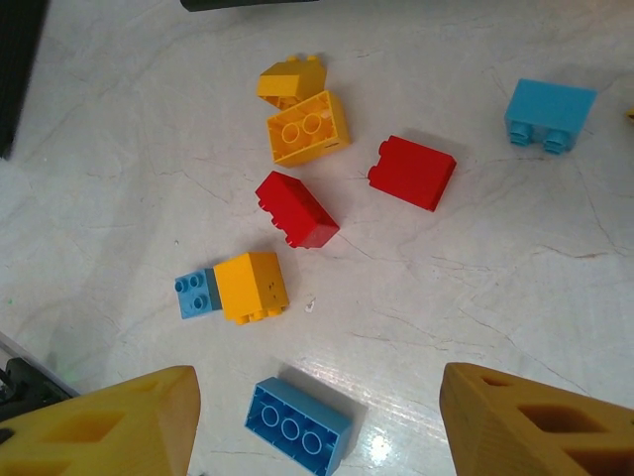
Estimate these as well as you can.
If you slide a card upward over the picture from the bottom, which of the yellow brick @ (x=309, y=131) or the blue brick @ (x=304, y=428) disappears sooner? the blue brick
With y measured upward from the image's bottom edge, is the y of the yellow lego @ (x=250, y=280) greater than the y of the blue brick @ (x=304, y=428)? yes
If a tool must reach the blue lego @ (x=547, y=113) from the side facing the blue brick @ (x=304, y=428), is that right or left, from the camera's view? left
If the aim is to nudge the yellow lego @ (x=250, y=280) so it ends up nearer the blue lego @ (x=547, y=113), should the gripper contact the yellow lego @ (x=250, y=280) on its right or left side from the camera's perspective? left
